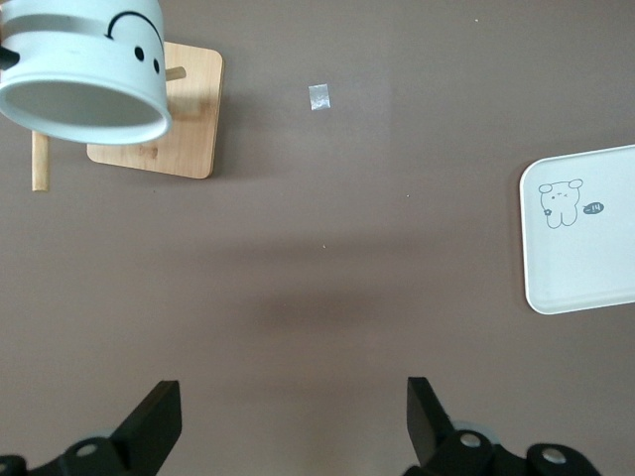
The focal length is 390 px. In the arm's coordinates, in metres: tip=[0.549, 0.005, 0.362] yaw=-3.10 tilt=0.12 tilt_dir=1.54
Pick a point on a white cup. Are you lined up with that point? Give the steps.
White cup: at (82, 79)
Where the gripper would land: (315, 231)
Error right in the image: about -0.116 m
Error up in the image: about 0.141 m
Image right, in the arm's axes = (cos(yaw), sin(yaw)) = (cos(-3.10), sin(-3.10)) = (-0.999, -0.042)
Image up, in the arm's axes = (-sin(yaw), cos(yaw)) = (0.042, -0.999)
Move = error right * image right + error up * image up = -0.116 * (-0.999, -0.042) + 0.141 * (0.042, -0.999) = (0.122, -0.136) m
Goal = tip + move = (0.549, 0.005) + (0.122, -0.136) = (0.671, -0.131) m
Distance to move = sqrt(0.122^2 + (-0.136)^2) = 0.183 m
Lined up (within 0.02 m)? 0.183 >= 0.02, so no
